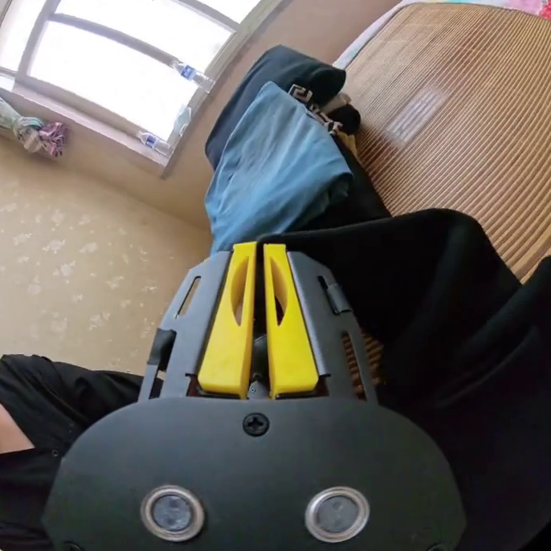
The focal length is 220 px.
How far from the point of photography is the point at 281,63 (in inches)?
18.63

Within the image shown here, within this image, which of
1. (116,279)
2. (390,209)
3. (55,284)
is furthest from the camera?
(116,279)

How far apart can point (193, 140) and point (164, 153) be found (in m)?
0.260

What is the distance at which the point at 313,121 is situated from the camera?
1.263ft

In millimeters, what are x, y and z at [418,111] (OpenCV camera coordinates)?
(330, -348, 359)

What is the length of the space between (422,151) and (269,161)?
1.042ft

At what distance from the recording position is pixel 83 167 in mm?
1163

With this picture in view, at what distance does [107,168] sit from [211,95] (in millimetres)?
946

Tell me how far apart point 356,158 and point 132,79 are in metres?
1.662

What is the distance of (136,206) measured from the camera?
4.858 feet

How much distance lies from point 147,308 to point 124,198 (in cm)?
91.2

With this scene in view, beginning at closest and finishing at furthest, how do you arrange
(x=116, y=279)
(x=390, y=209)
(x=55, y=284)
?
1. (x=390, y=209)
2. (x=55, y=284)
3. (x=116, y=279)

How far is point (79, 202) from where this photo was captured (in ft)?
3.624

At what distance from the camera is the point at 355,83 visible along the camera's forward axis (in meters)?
0.545

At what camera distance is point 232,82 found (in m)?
1.108

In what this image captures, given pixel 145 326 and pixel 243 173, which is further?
pixel 145 326

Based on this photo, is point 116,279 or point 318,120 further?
point 116,279

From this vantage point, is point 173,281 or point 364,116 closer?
point 364,116

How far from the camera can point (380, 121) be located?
17.55 inches

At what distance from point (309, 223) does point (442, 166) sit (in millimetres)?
269

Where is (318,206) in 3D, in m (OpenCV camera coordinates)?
(0.073, -0.114, 0.359)

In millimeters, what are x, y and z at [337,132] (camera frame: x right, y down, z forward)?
(146, -313, 429)

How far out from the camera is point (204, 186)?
5.258 feet
